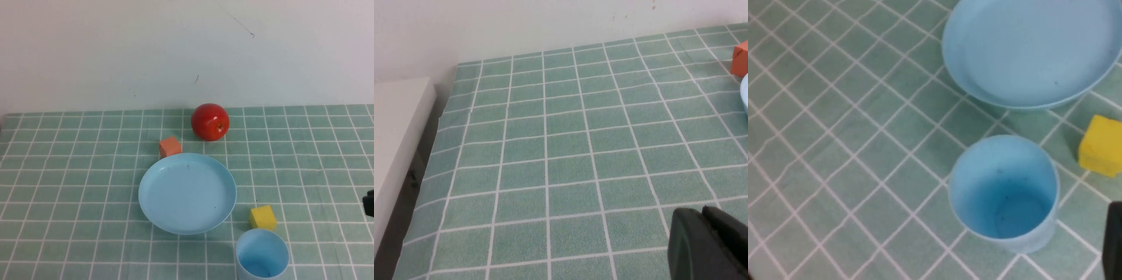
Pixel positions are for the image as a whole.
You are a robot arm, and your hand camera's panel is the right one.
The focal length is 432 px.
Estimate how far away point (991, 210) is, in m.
0.361
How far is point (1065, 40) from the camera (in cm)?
44.8
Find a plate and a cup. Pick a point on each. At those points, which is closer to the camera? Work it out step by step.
Plate: pixel (1034, 33), depth ~ 46.3 cm
Cup: pixel (1004, 193), depth ~ 36.8 cm
Depths: 36.8 < 46.3
Closer to the camera: cup
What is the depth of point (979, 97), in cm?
42.1
